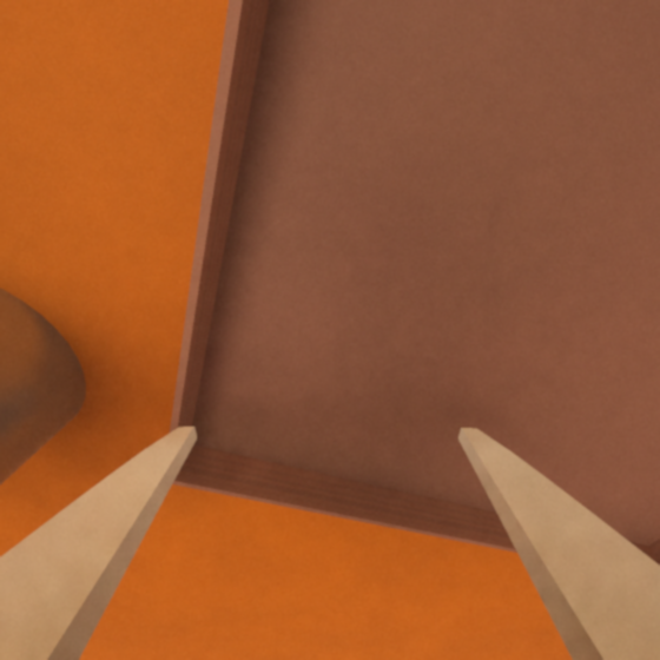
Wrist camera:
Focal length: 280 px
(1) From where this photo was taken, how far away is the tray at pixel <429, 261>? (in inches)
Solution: Roughly 3.4 in.
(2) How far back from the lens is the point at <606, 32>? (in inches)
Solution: Its depth is about 2.5 in.
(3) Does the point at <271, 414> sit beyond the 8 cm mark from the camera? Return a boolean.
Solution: True
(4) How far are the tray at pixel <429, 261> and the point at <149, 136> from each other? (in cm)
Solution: It comes to 8.2 cm.
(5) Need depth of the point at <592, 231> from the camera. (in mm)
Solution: 82 mm.
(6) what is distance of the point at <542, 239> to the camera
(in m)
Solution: Looks like 0.083 m.
